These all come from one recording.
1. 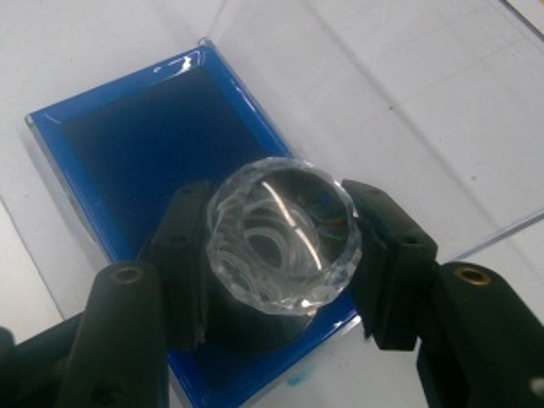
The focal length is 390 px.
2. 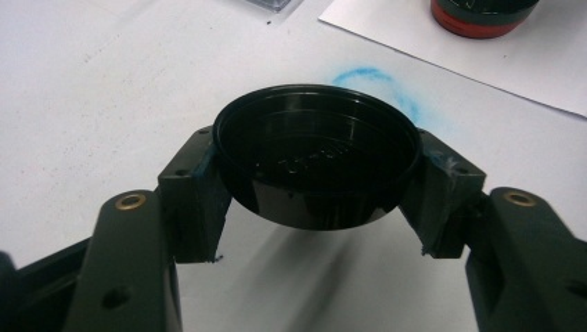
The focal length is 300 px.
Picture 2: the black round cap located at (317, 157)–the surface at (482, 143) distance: 8.8 cm
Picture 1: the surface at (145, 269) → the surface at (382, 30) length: 20.9 cm
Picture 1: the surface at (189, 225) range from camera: 8.2 cm
